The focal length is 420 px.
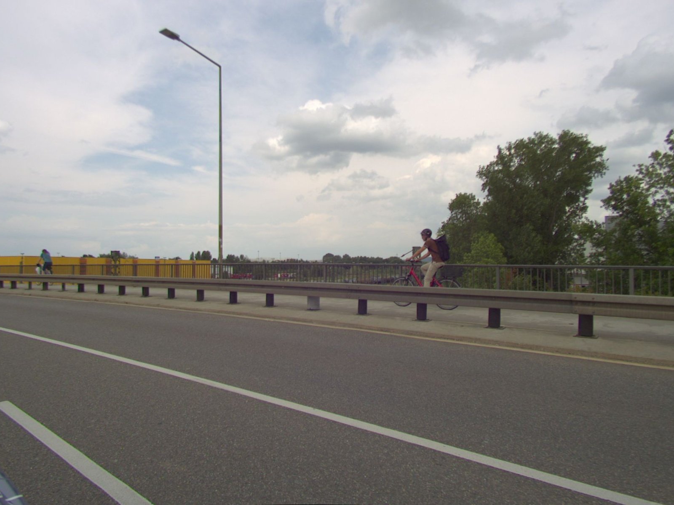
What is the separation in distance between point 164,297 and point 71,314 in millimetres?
2999

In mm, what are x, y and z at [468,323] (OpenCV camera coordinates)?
(2351, 1239, 7699)

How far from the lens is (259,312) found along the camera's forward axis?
380 inches

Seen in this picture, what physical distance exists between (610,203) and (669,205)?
5000 mm

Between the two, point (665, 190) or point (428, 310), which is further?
point (665, 190)

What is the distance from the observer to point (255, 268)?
14303mm

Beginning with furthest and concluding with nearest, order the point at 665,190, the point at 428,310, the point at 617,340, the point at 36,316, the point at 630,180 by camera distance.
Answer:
the point at 630,180, the point at 665,190, the point at 36,316, the point at 428,310, the point at 617,340

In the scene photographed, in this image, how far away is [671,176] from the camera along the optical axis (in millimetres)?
29824

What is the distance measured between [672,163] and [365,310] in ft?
104

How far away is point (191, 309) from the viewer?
1066cm

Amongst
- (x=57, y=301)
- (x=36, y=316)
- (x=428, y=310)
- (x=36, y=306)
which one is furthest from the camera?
(x=57, y=301)

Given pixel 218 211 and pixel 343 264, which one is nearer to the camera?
pixel 343 264

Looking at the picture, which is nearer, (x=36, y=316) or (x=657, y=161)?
(x=36, y=316)

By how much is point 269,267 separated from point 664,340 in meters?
10.4

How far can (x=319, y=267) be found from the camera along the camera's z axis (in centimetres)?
1271

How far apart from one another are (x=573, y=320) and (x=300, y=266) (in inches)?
299

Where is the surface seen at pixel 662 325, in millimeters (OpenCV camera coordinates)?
(5479, 1207, 7416)

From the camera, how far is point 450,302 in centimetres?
742

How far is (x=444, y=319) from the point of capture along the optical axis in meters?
8.19

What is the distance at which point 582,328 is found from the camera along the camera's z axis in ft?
23.1

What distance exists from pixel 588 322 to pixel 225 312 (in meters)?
7.48

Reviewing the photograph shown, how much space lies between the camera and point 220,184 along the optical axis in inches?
620

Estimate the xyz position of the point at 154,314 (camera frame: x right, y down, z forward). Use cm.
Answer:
(-448, 148, 1008)
